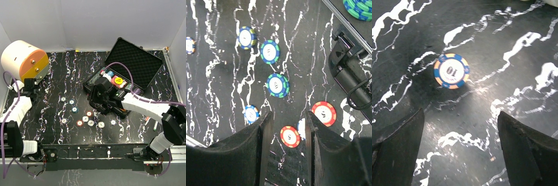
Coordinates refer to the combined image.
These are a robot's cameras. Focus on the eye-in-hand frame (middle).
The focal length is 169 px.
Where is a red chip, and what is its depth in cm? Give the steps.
Pixel: (290, 136)
Edges: (284, 126), (295, 147)
Size in the image = sqrt((295 - 284)^2 + (147 - 126)^2) = 24 px
True size: about 4.0 cm
Depth = focal length * true size / size in the image = 169 * 4.0 / 24 = 28.2 cm
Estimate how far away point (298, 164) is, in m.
0.302
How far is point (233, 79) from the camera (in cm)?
34.8
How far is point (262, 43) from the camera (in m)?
0.291
